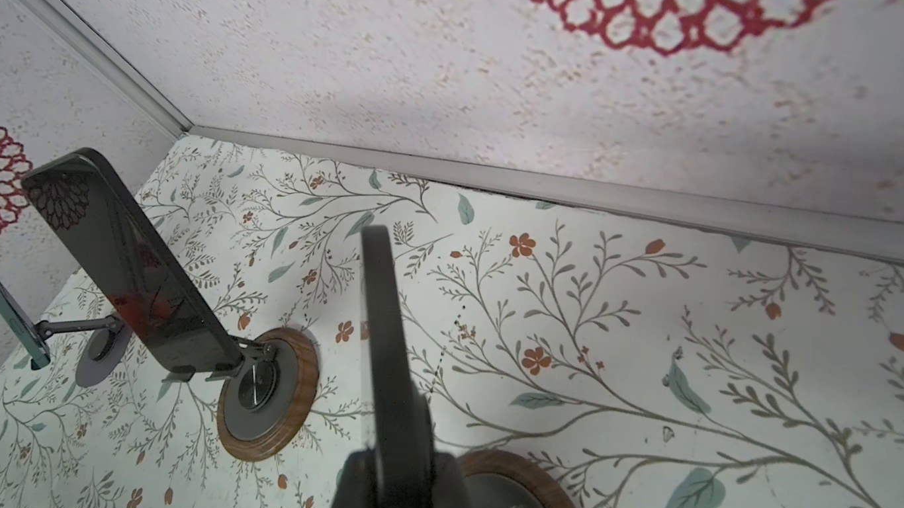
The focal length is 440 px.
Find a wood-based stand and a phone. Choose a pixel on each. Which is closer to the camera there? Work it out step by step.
Wood-based stand: pixel (259, 430), depth ≈ 31.7 cm
Phone: pixel (79, 196), depth ≈ 23.8 cm
Compare the depths: 23.8 < 31.7
Answer: phone
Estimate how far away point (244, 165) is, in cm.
55.4
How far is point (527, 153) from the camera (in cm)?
35.1
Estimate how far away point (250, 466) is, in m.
0.317
